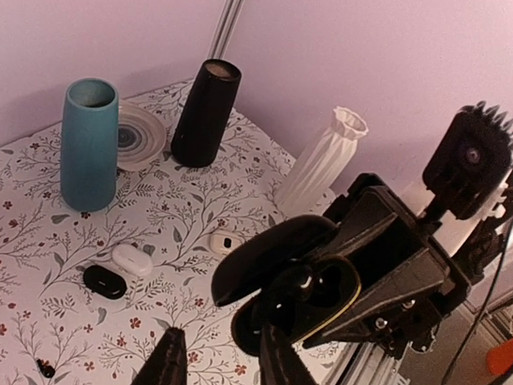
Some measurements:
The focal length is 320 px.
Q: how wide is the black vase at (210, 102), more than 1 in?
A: yes
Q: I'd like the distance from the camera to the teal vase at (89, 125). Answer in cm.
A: ~37.7 cm
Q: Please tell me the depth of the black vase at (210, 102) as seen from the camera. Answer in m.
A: ~0.538 m
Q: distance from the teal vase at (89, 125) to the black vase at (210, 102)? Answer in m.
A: ~0.227 m
